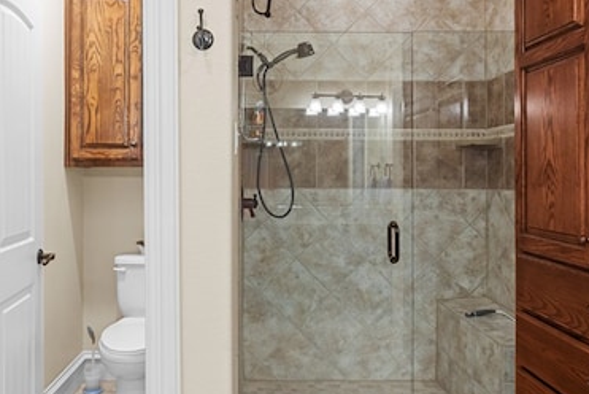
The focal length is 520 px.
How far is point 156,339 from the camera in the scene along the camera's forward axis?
1.49m

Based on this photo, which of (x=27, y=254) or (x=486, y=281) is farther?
(x=486, y=281)

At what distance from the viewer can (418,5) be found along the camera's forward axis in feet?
10.8

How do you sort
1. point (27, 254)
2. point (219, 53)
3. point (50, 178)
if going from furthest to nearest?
point (50, 178) > point (27, 254) > point (219, 53)

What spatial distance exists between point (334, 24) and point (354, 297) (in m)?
1.67

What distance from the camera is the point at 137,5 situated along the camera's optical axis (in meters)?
2.92

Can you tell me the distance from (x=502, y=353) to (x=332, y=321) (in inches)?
32.3

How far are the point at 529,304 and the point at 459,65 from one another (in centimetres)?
158

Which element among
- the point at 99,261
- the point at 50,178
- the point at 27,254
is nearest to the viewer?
the point at 27,254

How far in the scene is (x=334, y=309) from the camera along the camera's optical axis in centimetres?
282

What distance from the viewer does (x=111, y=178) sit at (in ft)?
10.5

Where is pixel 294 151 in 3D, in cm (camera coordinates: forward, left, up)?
(276, 1, 24)

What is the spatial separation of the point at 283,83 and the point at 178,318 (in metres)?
1.58

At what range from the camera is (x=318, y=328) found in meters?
2.81

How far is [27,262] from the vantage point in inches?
78.9

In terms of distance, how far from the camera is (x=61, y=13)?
2.85 meters

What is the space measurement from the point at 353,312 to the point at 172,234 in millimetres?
1594

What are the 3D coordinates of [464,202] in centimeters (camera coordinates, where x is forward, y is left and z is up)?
(304, -95, -3)

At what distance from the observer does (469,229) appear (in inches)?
120

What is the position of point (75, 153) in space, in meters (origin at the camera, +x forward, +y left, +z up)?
(2.90, 1.27, 0.25)

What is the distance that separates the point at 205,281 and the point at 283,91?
147 centimetres

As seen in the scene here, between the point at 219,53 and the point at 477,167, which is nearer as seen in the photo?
the point at 219,53

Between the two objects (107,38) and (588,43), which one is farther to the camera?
(107,38)
